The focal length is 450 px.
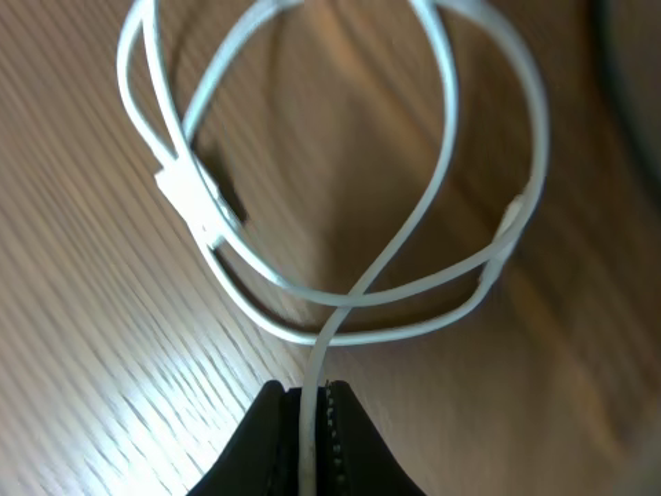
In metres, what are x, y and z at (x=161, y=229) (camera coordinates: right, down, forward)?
(-0.053, -0.006, 0.139)

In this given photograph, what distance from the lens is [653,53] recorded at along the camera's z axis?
13.9cm

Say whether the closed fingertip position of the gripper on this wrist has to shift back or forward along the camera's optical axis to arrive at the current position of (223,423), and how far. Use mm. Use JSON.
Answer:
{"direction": "forward", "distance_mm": 44}

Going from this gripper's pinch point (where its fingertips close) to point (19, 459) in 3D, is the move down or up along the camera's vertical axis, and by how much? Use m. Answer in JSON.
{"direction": "down", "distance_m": 0.035}

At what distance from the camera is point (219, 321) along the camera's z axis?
0.139 meters

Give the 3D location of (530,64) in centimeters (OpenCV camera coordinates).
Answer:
(6.1, -5.6, 13.9)

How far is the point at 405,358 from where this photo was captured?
0.455ft

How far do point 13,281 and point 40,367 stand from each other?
29 millimetres

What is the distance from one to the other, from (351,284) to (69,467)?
10.9 cm

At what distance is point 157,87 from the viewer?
138mm

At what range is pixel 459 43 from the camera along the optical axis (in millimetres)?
139

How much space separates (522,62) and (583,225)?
5.3 centimetres

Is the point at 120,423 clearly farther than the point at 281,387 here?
Yes

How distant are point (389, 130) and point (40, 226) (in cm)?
11.5

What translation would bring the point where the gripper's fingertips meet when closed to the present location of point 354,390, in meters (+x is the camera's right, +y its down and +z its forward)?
(0.013, 0.010, 0.044)

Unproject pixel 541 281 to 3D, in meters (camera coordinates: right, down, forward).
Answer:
(0.064, 0.010, 0.139)

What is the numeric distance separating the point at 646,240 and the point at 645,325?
0.085ft

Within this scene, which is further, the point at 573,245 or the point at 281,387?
the point at 573,245

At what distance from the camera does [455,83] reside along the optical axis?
13.9 centimetres

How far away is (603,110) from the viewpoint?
13.9cm

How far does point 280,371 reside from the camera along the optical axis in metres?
0.139

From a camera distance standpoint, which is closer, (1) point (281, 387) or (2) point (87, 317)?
(1) point (281, 387)

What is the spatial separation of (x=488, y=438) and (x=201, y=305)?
0.320 ft

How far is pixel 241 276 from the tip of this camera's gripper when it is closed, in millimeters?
55

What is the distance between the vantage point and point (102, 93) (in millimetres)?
138
